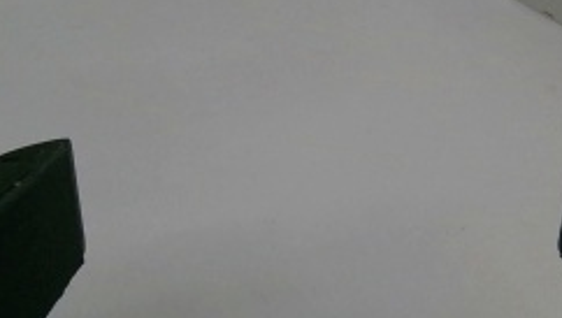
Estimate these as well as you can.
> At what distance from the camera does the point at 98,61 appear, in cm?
29.6 cm
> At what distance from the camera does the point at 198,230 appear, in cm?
23.8 cm
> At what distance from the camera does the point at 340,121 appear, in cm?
29.9 cm
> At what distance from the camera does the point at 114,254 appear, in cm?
22.4 cm
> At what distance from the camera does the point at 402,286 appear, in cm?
23.9 cm
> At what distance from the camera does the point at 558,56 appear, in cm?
38.4 cm
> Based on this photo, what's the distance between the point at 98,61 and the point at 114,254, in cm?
12.7 cm
